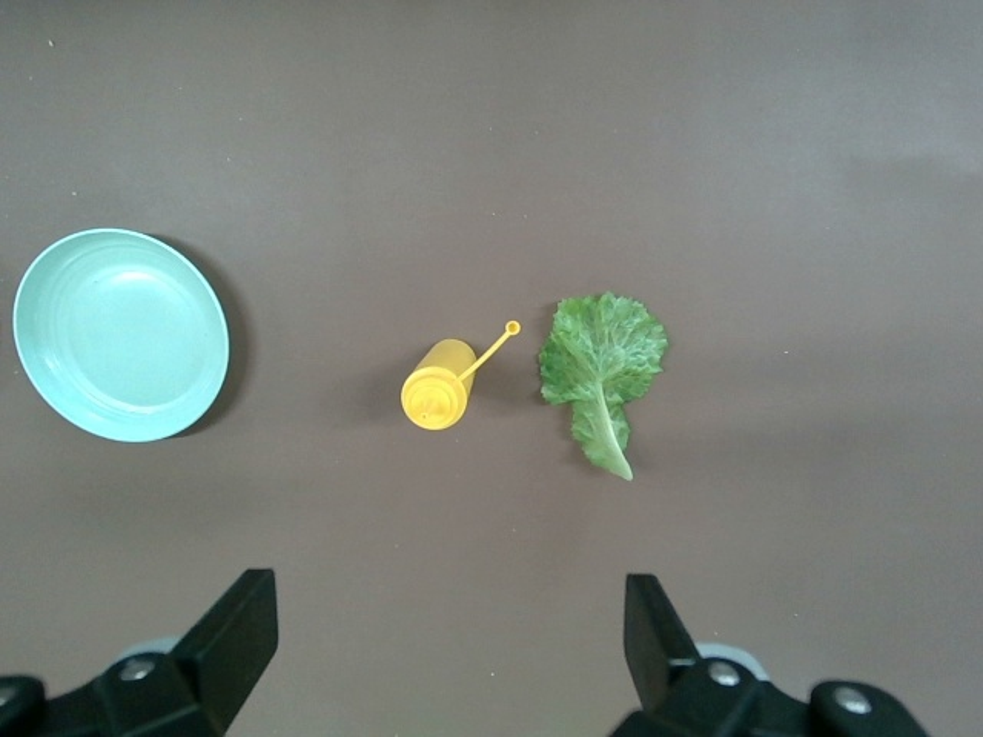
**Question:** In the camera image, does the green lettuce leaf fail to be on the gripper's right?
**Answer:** no

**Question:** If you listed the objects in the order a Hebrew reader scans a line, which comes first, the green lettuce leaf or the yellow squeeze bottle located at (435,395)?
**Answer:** the green lettuce leaf

